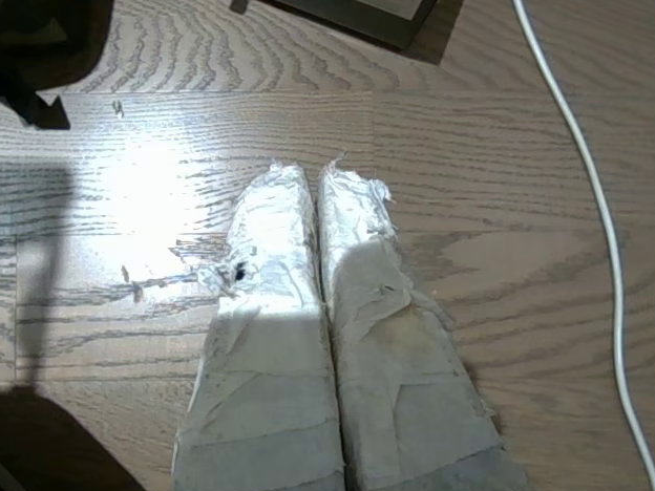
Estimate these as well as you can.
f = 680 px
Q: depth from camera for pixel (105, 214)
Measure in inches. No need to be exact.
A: 24
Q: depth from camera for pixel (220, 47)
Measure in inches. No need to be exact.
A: 24
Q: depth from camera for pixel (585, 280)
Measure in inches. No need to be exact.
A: 25
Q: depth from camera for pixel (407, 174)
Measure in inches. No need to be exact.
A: 25
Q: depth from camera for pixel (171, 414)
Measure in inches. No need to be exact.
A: 23
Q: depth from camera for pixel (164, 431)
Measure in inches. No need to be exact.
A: 23
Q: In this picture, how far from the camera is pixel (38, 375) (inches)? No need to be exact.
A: 23
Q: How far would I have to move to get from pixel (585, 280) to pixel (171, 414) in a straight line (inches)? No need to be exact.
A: 15
